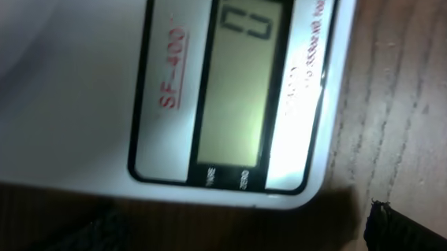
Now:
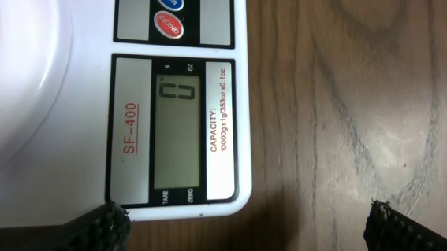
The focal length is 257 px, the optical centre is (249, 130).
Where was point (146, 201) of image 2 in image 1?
[183, 178]
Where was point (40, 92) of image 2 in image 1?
out of view
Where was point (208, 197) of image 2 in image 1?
[267, 185]
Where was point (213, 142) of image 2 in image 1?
[287, 111]
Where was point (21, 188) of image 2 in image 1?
[9, 133]
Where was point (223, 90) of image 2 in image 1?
[316, 33]
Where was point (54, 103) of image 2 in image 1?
[57, 8]
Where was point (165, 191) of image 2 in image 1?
[211, 169]
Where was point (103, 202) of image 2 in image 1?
[126, 173]
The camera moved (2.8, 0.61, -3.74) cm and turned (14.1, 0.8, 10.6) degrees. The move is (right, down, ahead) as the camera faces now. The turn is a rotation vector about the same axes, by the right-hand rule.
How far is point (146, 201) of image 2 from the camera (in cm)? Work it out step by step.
Same point in image 1: (183, 178)
Lens distortion: small
Corrected for the turn = (183, 178) rotated by (-14.1, -0.8, -10.6) degrees = (190, 261)
Parallax in y = 261 - 201 = 60 px
Pixels from centre = 261 - 130 = 131 px
Depth = (focal length * move down - pixels from centre * move ahead) / parallax = (257 * 0.61 - 131 * (-3.74)) / 60 = (156.77 - (-489.94)) / 60 = 646.71 / 60 = 10.8 cm
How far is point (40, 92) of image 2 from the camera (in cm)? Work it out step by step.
Same point in image 1: out of view, so can't triangulate
Depth ~ 10.1 cm
